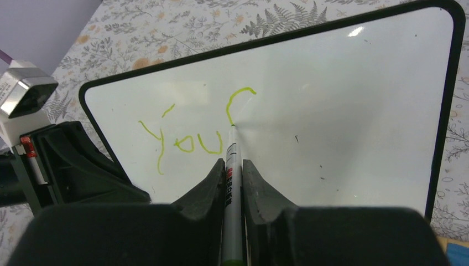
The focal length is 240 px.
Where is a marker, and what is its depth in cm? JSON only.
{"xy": [232, 238], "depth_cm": 8.7}
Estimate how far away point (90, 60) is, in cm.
53.9
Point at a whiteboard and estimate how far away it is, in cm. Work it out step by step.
Pixel: (336, 122)
Edges: (83, 97), (440, 110)
Size in the image = √((440 - 83)² + (110 - 97)²) = 357 px
Physical size ≈ 29.6 cm
Distance = focal length × physical size / size in the image = 240 × 29.6 / 357 = 19.9 cm
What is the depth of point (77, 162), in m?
0.246
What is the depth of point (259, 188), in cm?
9.7
